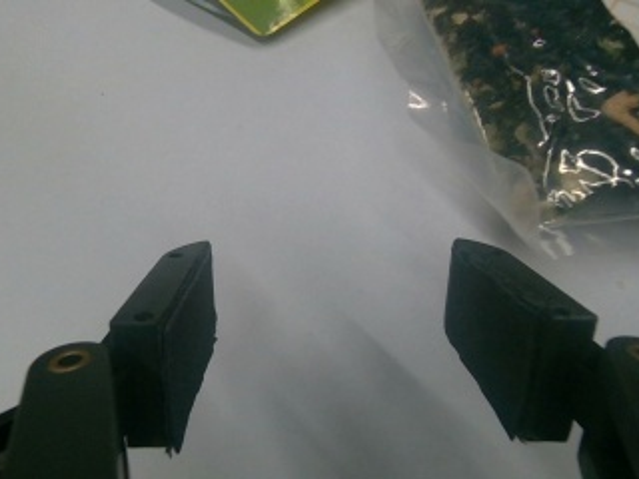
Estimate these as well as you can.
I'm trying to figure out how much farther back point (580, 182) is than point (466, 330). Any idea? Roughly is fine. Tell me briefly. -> Subtracting the depth of point (466, 330) from that of point (580, 182) gives 4 centimeters.
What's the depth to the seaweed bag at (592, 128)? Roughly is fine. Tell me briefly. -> The range from the camera to the seaweed bag at (592, 128) is 14 centimeters.
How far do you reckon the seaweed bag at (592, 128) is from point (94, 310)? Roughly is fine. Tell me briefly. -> The estimated distance from point (94, 310) to the seaweed bag at (592, 128) is 17 centimeters.
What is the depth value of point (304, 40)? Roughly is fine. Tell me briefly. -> The camera is separated from point (304, 40) by 21 centimeters.
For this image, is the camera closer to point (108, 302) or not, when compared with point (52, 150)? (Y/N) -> Y
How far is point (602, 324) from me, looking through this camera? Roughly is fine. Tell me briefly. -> From the lens, point (602, 324) is about 13 centimeters away.
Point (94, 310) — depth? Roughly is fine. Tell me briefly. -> In camera coordinates, point (94, 310) has a depth of 13 centimeters.
